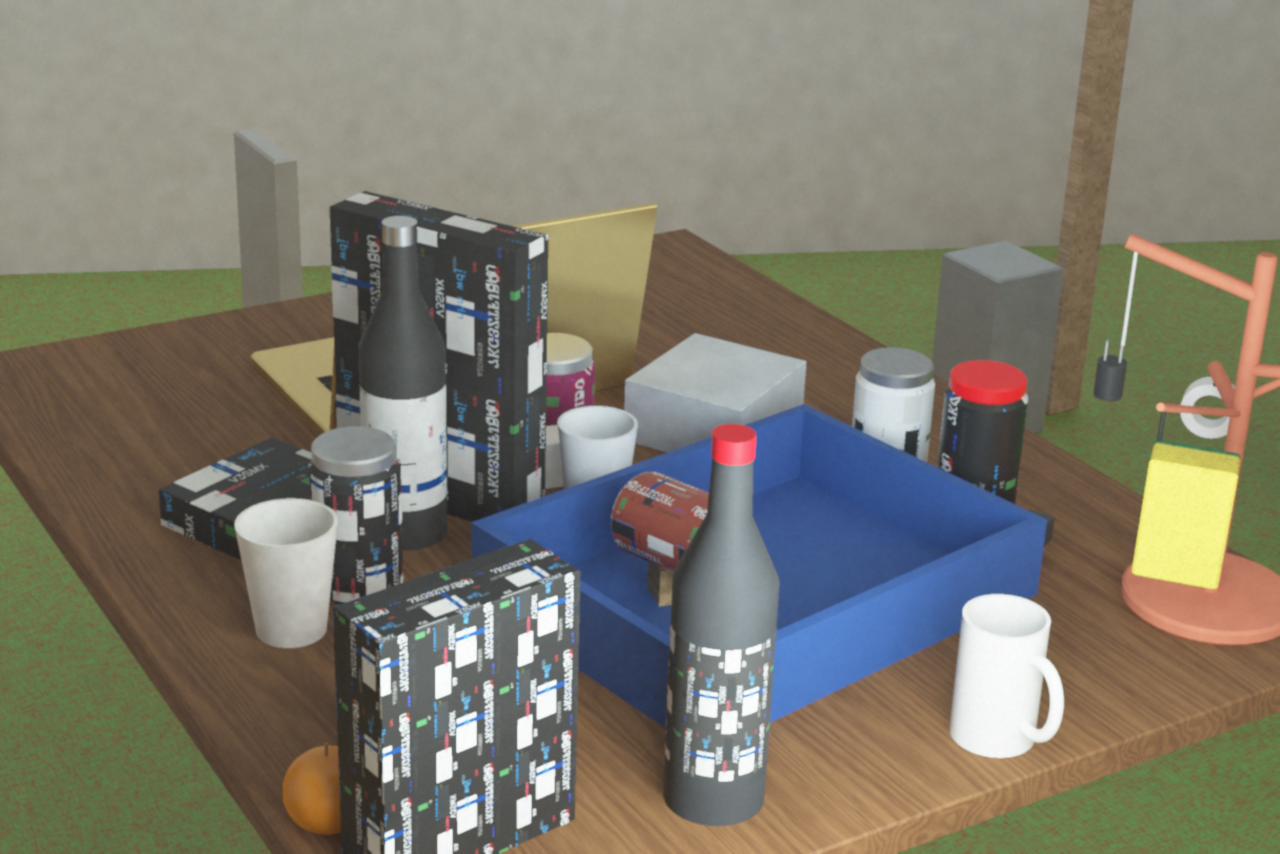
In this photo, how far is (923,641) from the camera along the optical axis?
1.75m

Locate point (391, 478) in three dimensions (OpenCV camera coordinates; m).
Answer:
(-0.209, 0.043, 1.750)

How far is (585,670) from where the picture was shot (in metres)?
1.70

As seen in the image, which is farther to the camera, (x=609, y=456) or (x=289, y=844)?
(x=609, y=456)

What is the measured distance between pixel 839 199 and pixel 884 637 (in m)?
2.93

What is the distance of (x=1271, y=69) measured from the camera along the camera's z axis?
4.58 meters

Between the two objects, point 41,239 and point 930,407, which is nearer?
point 930,407

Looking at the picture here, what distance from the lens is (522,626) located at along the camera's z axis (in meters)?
1.41

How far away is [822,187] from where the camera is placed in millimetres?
4533

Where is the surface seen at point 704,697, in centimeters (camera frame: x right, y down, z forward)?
(4.6, 19.2, 147.5)

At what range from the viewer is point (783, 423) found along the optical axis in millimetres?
1985

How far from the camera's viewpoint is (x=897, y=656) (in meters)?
1.73

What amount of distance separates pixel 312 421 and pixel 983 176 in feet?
9.07

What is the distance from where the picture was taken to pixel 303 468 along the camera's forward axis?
1936 mm

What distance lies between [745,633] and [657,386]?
63.4cm

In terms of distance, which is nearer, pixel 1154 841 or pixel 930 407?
pixel 930 407

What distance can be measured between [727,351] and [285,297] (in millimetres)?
1162
